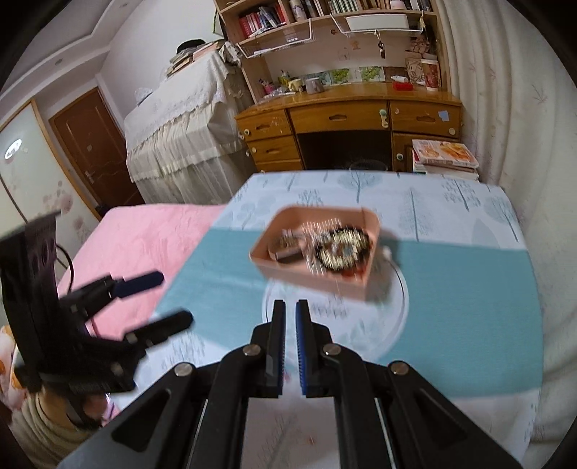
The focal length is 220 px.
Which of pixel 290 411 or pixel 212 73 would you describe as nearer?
pixel 290 411

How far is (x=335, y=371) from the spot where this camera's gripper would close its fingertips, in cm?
6.1

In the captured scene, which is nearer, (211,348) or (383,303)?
(383,303)

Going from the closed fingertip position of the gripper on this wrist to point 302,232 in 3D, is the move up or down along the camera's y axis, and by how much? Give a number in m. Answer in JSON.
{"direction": "up", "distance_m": 0.065}

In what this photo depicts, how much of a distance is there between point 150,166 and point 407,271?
204.9 cm

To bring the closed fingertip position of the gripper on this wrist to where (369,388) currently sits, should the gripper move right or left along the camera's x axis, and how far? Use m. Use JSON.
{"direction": "right", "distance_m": 0.024}

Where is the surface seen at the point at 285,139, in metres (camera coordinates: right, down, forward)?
(-0.022, -0.594, 1.094)

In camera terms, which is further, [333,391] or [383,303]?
[383,303]

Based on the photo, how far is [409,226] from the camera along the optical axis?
32.6cm

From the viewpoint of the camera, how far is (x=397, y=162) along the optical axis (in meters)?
0.932

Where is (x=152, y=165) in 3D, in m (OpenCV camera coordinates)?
(-1.189, -0.724, 1.544)

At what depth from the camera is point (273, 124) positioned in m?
1.040

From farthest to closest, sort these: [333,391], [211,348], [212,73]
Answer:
[212,73] → [211,348] → [333,391]

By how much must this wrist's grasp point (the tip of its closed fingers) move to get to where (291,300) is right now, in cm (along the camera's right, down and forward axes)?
(0.2, 3.6, 17.6)

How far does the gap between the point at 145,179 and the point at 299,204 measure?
2052 millimetres

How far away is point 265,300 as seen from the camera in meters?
0.318

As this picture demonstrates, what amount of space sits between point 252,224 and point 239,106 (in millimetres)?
1155

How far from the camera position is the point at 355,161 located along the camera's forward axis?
4.281 ft

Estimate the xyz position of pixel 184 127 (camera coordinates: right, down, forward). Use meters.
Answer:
(-0.704, -0.813, 1.193)

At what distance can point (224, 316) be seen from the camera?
12.58 inches

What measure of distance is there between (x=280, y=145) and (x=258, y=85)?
0.522 meters

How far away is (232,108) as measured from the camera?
113.9 cm

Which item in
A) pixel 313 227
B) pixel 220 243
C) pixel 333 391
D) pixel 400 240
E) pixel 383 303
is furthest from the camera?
pixel 220 243

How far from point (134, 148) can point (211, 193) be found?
42.99 inches

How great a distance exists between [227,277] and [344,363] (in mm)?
325

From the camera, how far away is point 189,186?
151.9cm

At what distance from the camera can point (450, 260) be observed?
0.261 meters
